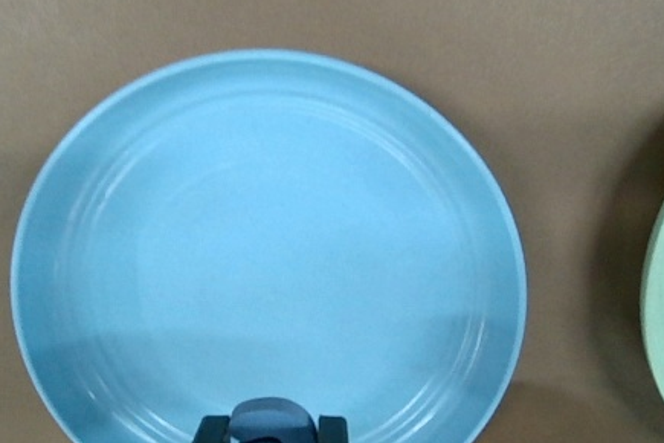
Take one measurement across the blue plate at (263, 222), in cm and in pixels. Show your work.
Real size ≈ 19.0 cm
Edges: (13, 259), (524, 276)
Size in the image = √((524 − 13)² + (276 − 259)²) = 511 px
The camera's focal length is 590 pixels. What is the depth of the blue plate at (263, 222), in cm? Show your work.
Distance = focal length × real size / size in the image = 590 × 19.0 / 511 = 21.9 cm
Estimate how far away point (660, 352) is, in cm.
22.8
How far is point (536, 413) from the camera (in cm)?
26.5
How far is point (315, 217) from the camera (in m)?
0.24
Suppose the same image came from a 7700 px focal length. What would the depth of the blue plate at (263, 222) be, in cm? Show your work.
Distance = focal length × real size / size in the image = 7700 × 19.0 / 511 = 286.3 cm
